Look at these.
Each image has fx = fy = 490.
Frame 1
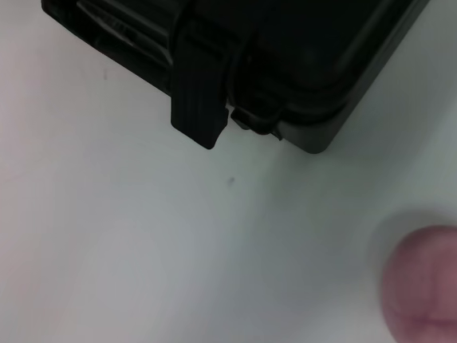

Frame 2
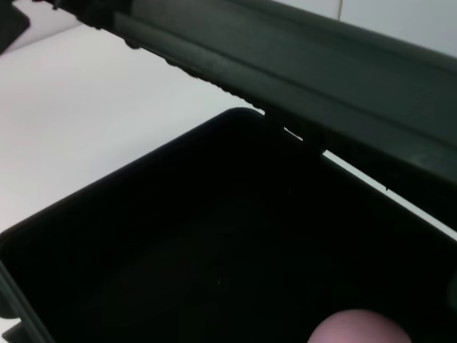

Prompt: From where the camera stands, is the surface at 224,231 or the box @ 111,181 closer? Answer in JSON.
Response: {"estimate": "box @ 111,181"}

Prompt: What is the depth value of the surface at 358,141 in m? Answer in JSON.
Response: {"estimate_m": 0.120}

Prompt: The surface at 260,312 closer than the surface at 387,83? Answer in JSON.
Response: {"estimate": false}

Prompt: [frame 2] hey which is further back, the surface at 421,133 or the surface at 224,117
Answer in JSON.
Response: {"estimate": "surface at 224,117"}

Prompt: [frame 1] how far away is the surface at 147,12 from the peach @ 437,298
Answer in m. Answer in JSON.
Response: {"estimate_m": 0.196}

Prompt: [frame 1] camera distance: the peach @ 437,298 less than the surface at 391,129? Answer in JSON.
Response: {"estimate": true}

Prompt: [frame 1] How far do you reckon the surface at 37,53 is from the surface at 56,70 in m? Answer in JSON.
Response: {"estimate_m": 0.021}

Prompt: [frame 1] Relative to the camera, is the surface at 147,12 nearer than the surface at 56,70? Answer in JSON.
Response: {"estimate": true}

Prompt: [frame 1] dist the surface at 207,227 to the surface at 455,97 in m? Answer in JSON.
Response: {"estimate_m": 0.164}

